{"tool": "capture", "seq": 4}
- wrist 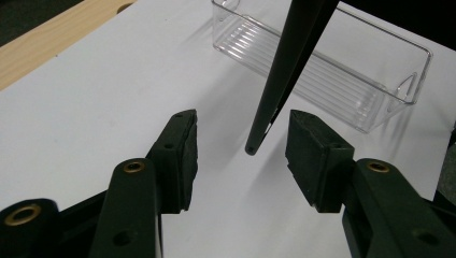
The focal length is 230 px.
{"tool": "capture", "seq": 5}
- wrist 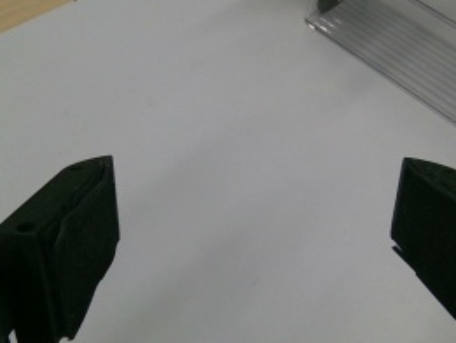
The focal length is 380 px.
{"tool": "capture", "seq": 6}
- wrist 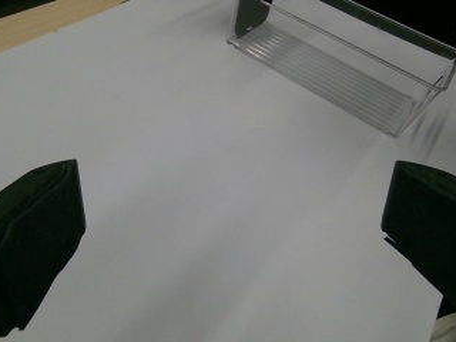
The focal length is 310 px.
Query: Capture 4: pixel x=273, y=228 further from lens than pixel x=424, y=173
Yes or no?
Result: no
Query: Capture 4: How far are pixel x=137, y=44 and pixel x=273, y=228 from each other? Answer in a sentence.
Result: I'd say 0.308m.
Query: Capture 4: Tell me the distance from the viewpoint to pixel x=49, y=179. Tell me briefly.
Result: Somewhere near 0.248m.
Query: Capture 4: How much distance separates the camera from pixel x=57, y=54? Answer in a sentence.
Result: I'd estimate 0.324m.
